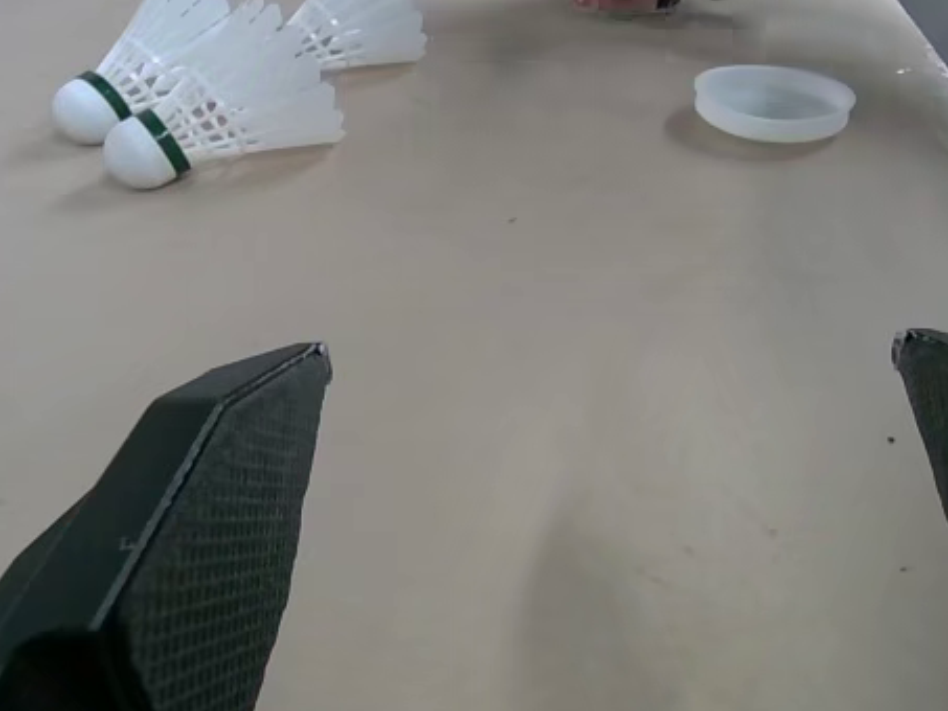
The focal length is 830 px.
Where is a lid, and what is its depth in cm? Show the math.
Location: (775, 103)
Edge pixels: (693, 104), (852, 104)
Apparent span = 852 - 693 = 159 px
Physical span ≈ 7.3 cm
Distance = focal length · physical span / apparent span = 830 · 7.3 / 159 = 38.1 cm
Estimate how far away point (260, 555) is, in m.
0.078
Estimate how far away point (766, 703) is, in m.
0.141
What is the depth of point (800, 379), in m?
0.214
